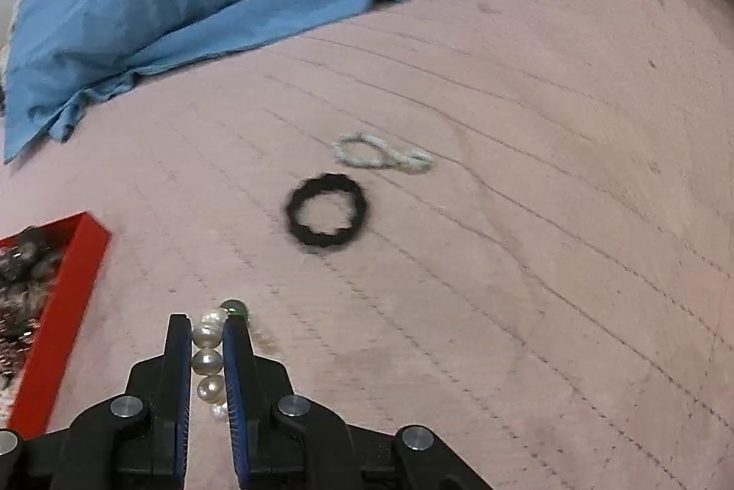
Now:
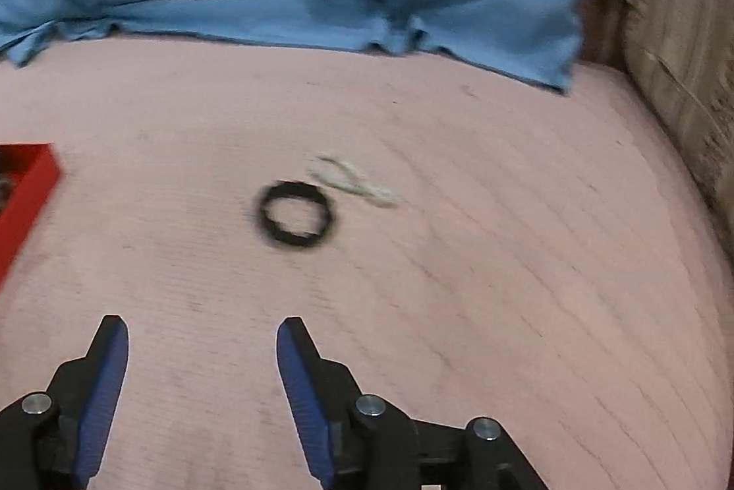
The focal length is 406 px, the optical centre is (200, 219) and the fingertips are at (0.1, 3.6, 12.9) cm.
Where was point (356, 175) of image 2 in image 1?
[384, 146]
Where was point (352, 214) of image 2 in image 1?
[386, 191]
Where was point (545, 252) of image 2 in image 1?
[612, 160]
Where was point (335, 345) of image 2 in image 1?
[382, 347]
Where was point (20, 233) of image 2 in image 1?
[80, 301]
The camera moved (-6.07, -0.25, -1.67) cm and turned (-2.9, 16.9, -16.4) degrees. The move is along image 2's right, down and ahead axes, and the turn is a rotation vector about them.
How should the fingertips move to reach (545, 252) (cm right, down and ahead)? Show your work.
Match in image 1: (612, 160)
Lens distortion: too large to triangulate
Depth ≈ 21.1 cm
Right of the camera ≈ 24.7 cm
Down from the camera ≈ 2.3 cm
From the fingertips = (right, down, depth) − fingertips = (24.7, 2.3, 21.1) − (0.1, 3.6, 12.9) = (24.6, -1.3, 8.2) cm
Between the fingers? no
